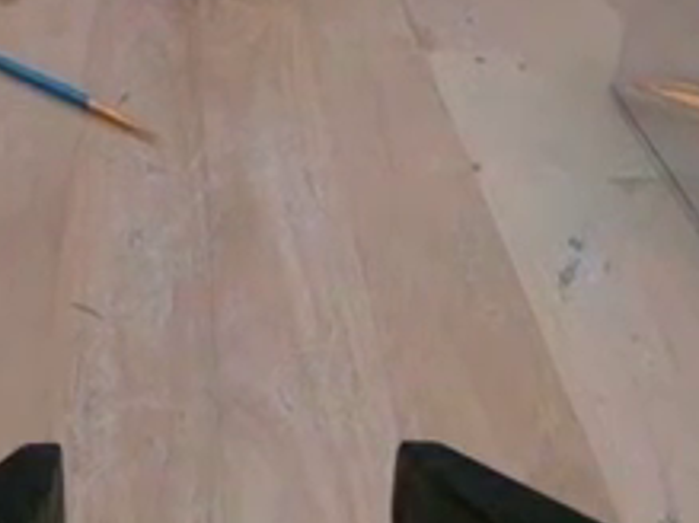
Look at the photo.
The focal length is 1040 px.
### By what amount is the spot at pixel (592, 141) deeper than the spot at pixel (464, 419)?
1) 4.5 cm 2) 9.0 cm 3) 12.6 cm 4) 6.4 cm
3

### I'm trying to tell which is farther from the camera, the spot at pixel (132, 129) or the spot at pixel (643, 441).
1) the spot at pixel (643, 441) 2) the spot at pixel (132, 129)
2

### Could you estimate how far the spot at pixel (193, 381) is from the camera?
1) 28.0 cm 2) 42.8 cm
1

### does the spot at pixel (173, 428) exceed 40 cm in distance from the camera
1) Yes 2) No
2

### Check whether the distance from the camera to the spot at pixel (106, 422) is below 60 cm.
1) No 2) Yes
2

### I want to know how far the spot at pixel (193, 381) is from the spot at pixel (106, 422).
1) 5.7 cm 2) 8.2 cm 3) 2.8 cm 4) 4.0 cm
3

